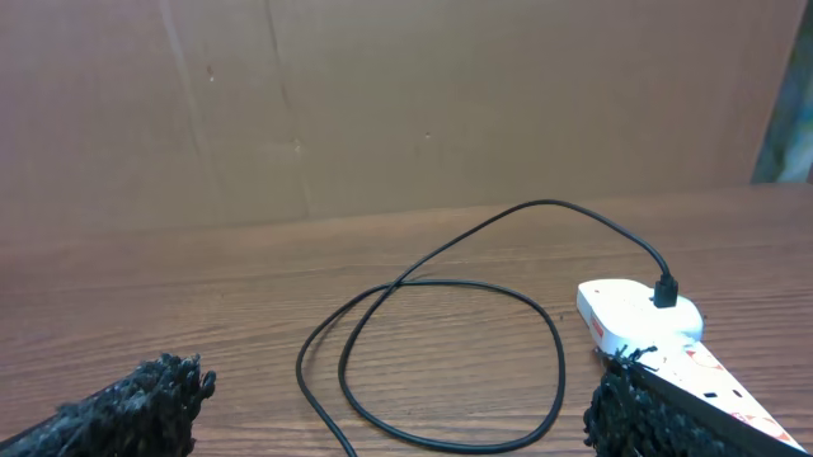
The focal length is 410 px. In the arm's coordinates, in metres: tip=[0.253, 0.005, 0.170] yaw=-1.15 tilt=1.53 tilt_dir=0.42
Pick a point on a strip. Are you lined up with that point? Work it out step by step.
Strip: pixel (635, 316)
Going straight down, the gripper lands: below the image
Gap right in the image ≈ 0.155 m
Gap up in the image ≈ 0.164 m
Image right, in the arm's axes = (cos(yaw), sin(yaw)) = (cos(-1.15), sin(-1.15)) = (0.408, -0.913)
Image up, in the arm's axes = (-sin(yaw), cos(yaw)) = (0.913, 0.408)
Move = gap right × image right + gap up × image up = 0.155 × (0.408, -0.913) + 0.164 × (0.913, 0.408) = (0.213, -0.075) m
Target = tip + move = (0.253, 0.005) + (0.213, -0.075) = (0.466, -0.070) m
Length of the move = √(0.213² + (-0.075)²) = 0.226 m
Lined up (within 0.02 m)? 0.226 ≥ 0.02, so no
